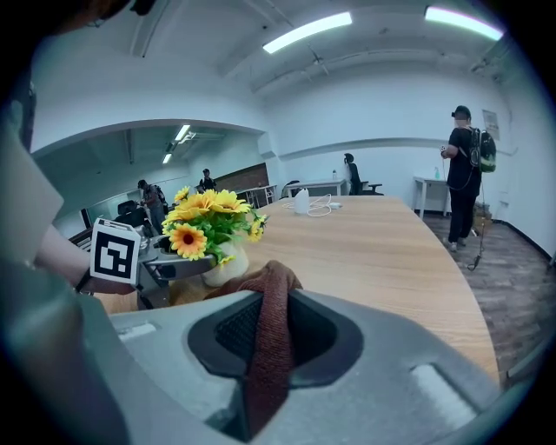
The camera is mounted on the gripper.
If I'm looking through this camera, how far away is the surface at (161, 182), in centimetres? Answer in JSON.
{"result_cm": 454}
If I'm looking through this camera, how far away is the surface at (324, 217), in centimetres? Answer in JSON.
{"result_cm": 49}
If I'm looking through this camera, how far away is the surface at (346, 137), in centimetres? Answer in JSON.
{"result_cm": 220}
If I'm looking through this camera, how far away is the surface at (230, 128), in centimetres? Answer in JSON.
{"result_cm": 226}
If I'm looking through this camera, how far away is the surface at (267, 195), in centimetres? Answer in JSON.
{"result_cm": 325}
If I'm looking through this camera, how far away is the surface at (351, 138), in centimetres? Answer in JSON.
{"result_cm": 215}
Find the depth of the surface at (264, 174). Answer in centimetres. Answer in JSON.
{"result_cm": 371}
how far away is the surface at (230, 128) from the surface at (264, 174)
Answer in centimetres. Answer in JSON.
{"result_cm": 164}
